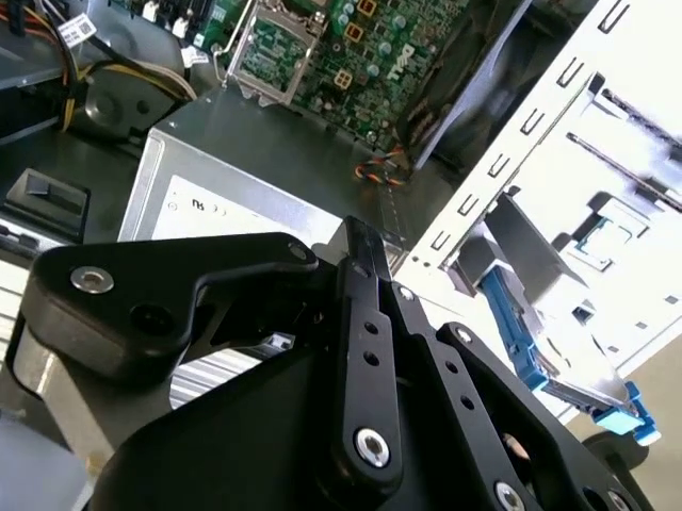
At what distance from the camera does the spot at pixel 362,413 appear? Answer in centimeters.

Approx. 6.6 cm

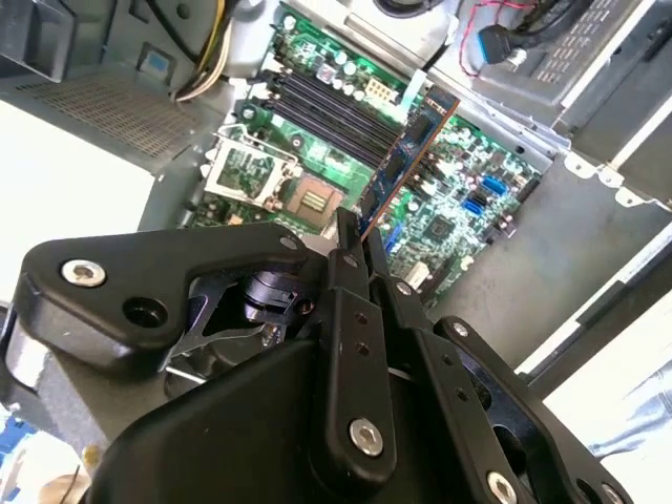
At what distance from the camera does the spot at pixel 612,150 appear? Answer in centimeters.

Approx. 21.0 cm

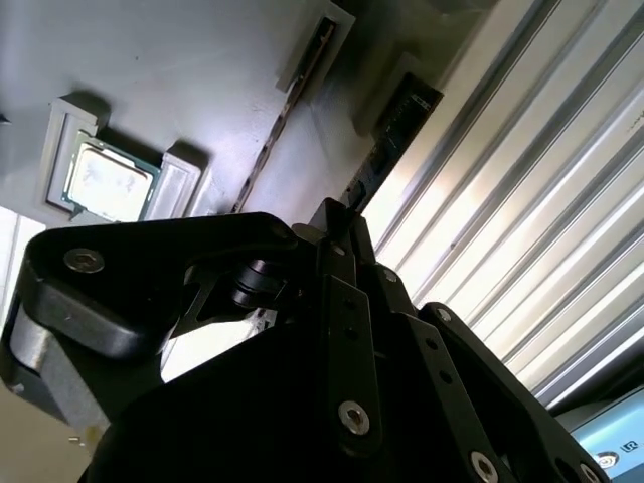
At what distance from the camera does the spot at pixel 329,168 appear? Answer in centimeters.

Approx. 19.0 cm

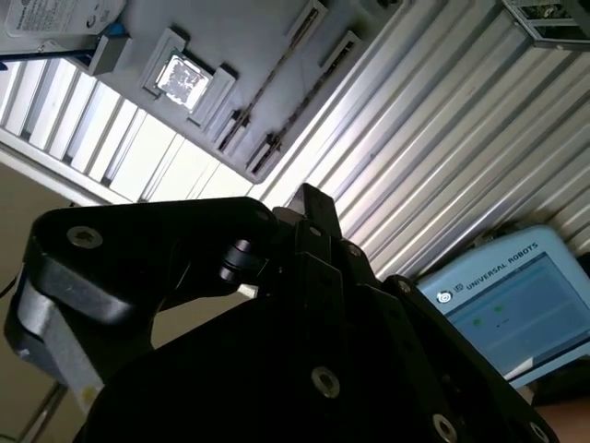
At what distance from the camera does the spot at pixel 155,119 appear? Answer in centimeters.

Approx. 33.2 cm

